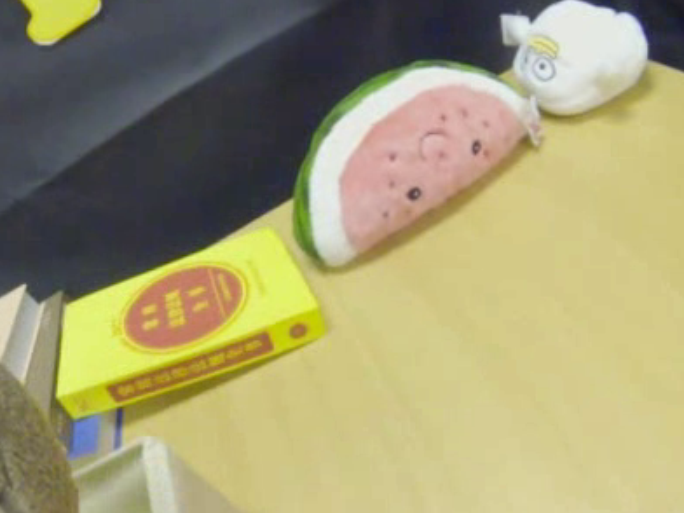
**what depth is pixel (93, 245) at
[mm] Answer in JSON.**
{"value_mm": 804}

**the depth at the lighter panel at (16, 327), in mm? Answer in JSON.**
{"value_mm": 558}

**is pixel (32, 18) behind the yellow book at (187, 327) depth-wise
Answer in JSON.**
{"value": true}

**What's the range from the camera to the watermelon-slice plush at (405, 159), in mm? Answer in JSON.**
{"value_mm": 575}

